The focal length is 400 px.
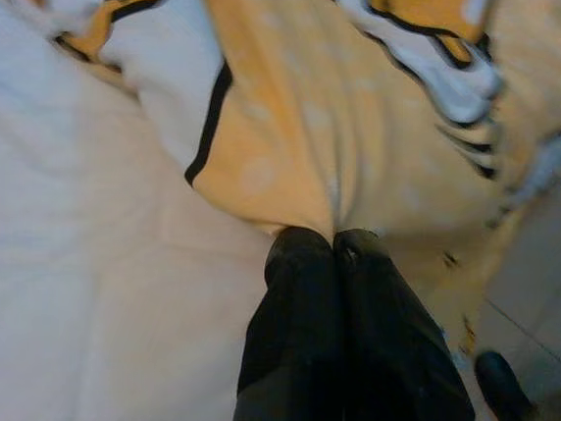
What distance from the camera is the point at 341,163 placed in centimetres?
11.7

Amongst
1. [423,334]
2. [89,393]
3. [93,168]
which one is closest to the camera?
[423,334]

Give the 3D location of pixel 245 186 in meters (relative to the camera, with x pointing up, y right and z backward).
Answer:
(0.006, -0.009, -0.108)

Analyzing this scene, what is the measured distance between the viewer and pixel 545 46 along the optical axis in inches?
10.95

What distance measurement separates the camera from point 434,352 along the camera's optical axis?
0.202 ft

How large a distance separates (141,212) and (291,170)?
178 mm

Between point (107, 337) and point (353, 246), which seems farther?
point (107, 337)

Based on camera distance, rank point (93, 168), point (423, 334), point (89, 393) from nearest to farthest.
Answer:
point (423, 334), point (89, 393), point (93, 168)

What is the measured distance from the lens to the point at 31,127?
0.281 metres

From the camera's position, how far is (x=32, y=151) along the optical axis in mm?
274

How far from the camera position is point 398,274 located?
0.077m

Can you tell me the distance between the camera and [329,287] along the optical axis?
0.072 metres

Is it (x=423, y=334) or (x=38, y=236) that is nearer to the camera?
(x=423, y=334)

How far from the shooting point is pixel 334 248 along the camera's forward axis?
0.090 metres

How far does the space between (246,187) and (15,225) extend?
0.720 ft

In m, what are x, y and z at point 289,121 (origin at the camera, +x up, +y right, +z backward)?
(0.026, 0.003, -0.117)

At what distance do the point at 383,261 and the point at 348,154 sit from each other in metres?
0.050

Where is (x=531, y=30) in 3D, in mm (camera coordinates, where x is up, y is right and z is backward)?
(130, 182, -280)

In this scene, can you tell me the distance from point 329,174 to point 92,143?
219 millimetres

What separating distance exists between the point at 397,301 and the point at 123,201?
0.755ft

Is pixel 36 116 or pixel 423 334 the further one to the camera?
pixel 36 116

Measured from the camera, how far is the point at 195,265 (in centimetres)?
25.3

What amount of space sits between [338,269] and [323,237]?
0.013m
